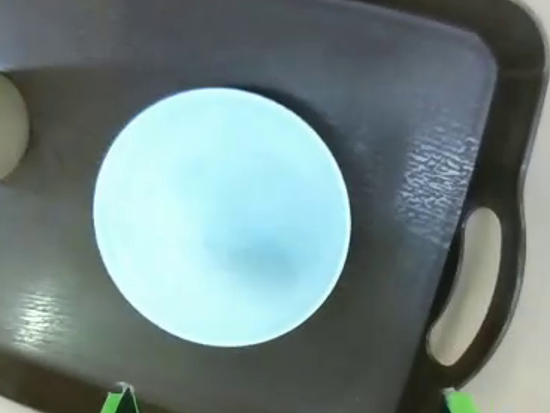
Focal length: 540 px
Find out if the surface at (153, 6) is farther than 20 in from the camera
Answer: no
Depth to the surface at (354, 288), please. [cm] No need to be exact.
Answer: 28
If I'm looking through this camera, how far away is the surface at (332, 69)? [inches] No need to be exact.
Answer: 10
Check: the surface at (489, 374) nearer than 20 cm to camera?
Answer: no
